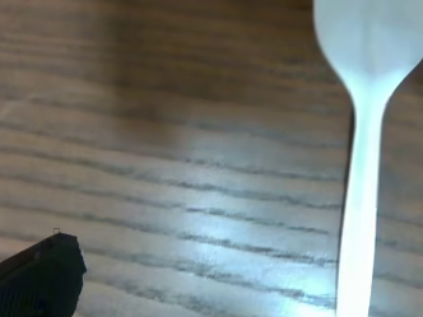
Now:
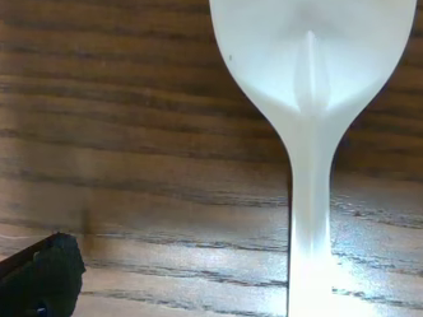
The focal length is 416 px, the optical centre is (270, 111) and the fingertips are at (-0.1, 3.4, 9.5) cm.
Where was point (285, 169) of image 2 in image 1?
[346, 120]
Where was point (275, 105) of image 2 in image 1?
[348, 71]
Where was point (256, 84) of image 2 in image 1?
[335, 51]
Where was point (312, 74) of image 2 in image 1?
[375, 50]
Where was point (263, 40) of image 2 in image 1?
[344, 20]
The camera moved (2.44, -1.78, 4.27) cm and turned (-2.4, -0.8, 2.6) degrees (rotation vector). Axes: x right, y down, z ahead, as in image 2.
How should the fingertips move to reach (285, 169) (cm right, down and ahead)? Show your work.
Same point in image 1: (346, 120)
Lens distortion: small
Without the rotation = (346, 120) rotated by (2.4, 0.8, -2.6) degrees = (352, 99)
Shift in y = 99 - 169 = -70 px
Pixels from centre = 99 - 111 = -12 px
Depth = (focal length × move down - pixels from centre × move ahead) / shift = (416 × (-1.78) - (-12) × 4.27) / (-70) = (-740.48 - (-51.24)) / (-70) = -689.24 / (-70) = 9.8 cm
Right of the camera = (x - centre x) × depth / focal length = (285 - 270) × 9.8 / 416 = 0.4 cm
Down from the camera = (y - centre y) × depth / focal length = (169 - 111) × 9.8 / 416 = 1.4 cm
Offset = (right, down, depth) - fingertips = (0.4, 1.4, 9.8) - (-0.1, 3.4, 9.5) = (0.5, -2.0, 0.3) cm
If I closed now, would that point be between the fingertips? maybe
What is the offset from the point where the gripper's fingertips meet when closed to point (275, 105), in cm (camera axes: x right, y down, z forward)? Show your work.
Same point in image 1: (348, 71)
Lens distortion: small
Without the rotation = (348, 71) rotated by (2.4, 0.8, -2.6) degrees = (352, 50)
Shift in x = 352 - 275 = 77 px
Pixels from centre = 352 - 270 = 82 px
Depth = (focal length × move right - pixels from centre × move ahead) / shift = (416 × 2.44 - 82 × 4.27) / 77 = (1015.04 - 350.14) / 77 = 664.9 / 77 = 8.6 cm
Right of the camera = (x - centre x) × depth / focal length = (275 - 270) × 8.6 / 416 = 0.1 cm
Down from the camera = (y - centre y) × depth / focal length = (105 - 111) × 8.6 / 416 = -0.1 cm
Offset = (right, down, depth) - fingertips = (0.1, -0.1, 8.6) - (-0.1, 3.4, 9.5) = (0.2, -3.5, -0.9) cm
If I closed now, would that point be between the fingertips? no
